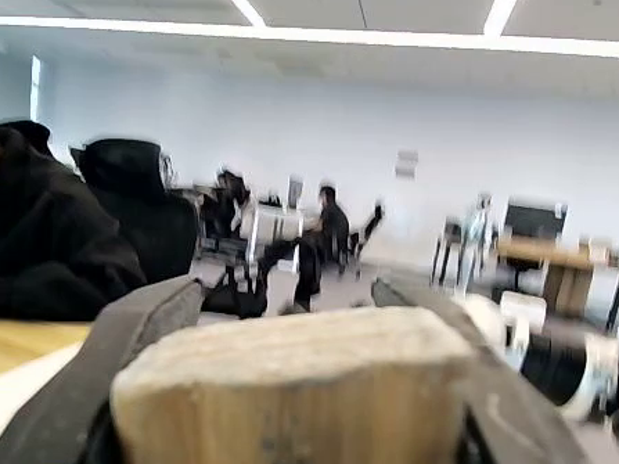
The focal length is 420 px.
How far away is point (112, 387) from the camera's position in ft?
0.193

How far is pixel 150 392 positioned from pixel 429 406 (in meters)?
0.039

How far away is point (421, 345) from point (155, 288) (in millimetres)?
52

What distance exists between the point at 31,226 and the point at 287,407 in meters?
0.837

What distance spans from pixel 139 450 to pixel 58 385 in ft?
0.055

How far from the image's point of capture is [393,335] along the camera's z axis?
6.7cm

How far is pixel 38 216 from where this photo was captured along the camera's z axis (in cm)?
73.0

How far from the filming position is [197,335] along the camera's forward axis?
0.226 ft

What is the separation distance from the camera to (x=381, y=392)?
0.059 m

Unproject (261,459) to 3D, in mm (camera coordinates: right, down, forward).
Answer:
(-7, 32, 58)

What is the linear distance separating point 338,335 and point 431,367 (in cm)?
1.5

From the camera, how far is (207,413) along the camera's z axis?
0.057 metres

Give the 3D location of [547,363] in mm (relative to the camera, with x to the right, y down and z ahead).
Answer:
(187, 104, 344)

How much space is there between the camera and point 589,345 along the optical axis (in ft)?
1.148

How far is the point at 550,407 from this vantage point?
0.206 feet

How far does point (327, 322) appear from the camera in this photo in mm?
73

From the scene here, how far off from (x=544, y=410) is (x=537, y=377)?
1.072 ft

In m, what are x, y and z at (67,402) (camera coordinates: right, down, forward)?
(-0.035, 0.025, 0.058)
